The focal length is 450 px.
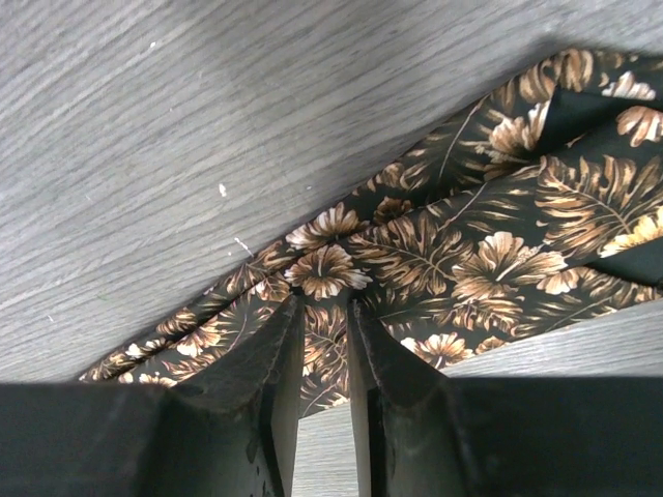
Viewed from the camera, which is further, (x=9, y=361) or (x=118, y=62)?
(x=9, y=361)

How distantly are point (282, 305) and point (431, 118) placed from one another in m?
0.067

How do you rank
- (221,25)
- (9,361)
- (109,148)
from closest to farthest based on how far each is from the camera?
(221,25)
(109,148)
(9,361)

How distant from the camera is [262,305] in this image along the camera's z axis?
15.2cm

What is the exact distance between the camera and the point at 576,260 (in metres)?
0.120

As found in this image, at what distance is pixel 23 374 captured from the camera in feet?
0.726

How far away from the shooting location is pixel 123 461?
30mm

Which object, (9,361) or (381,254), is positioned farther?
(9,361)

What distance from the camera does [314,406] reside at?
0.184 m

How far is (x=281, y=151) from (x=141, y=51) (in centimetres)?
4.1

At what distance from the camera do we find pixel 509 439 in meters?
0.031

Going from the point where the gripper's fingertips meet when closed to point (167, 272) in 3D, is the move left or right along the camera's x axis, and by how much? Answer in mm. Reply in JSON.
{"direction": "left", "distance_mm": 55}

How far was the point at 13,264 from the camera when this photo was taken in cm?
16.9

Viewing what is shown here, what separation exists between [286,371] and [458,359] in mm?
83

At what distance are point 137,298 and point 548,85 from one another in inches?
5.93

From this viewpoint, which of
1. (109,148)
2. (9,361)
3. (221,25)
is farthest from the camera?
(9,361)

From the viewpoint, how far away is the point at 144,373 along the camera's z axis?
18.5cm

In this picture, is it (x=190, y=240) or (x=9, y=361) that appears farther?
(x=9, y=361)

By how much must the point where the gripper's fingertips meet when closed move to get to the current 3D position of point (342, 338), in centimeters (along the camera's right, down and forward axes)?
(0.6, 1.1, 0.6)

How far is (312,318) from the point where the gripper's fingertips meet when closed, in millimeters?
6

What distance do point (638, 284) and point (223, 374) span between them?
11.2 cm

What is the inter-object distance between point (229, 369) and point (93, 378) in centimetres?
15.3

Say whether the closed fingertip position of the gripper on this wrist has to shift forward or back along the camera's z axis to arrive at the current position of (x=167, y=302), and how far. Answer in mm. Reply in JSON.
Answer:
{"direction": "forward", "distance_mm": 19}

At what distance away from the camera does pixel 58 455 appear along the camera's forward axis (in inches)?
1.20

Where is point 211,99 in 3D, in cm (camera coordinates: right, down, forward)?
(-3.1, -3.8, 11.5)

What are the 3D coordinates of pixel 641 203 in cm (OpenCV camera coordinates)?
(7.4, -1.1, 10.6)

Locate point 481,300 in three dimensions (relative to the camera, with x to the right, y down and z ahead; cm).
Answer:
(4.5, 1.6, 13.6)
